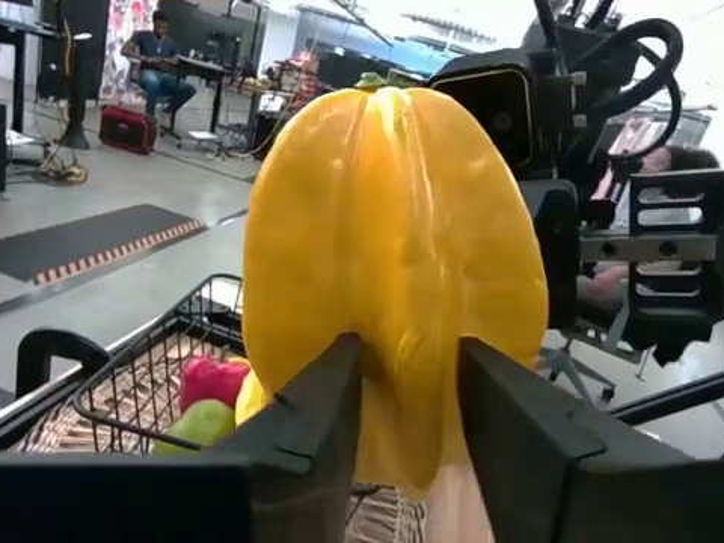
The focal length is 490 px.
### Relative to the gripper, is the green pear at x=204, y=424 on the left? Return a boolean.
true

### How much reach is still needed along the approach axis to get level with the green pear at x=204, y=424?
25 centimeters

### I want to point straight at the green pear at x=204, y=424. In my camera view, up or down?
down

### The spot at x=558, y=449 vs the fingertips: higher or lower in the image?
lower

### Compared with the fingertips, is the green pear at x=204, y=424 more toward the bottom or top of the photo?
bottom

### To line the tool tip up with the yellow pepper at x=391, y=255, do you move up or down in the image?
up

